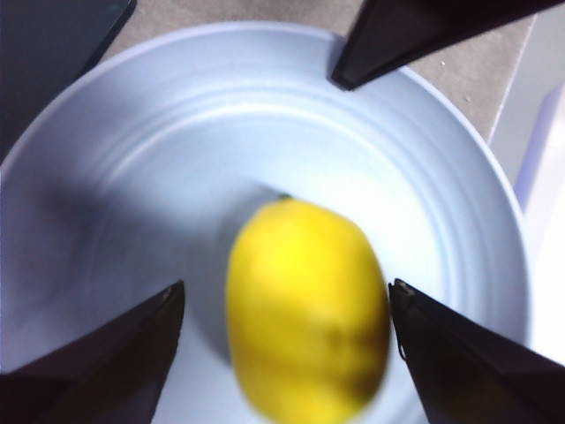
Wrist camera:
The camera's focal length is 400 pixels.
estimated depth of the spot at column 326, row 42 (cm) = 17.6
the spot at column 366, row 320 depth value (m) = 0.127
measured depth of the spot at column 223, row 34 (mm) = 174
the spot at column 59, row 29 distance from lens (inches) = 9.9
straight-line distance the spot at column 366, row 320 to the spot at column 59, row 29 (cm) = 25.7
